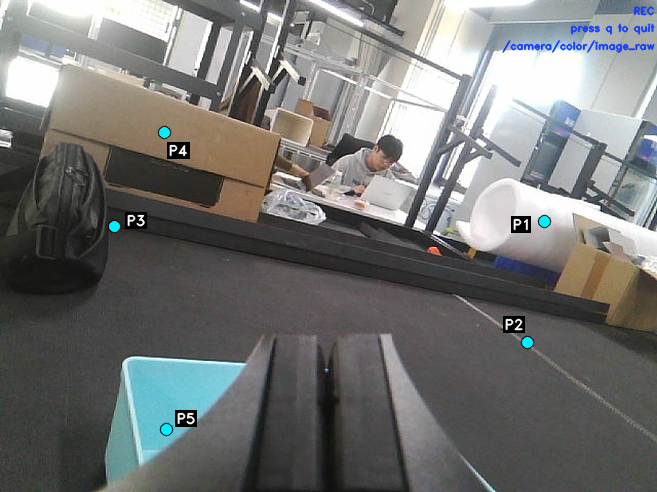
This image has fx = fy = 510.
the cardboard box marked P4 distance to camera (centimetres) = 110.0
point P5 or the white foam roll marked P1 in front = point P5
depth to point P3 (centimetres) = 106.3
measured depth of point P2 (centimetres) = 133.9
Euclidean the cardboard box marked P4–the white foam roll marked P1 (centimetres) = 159.8
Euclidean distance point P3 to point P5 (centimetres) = 66.0
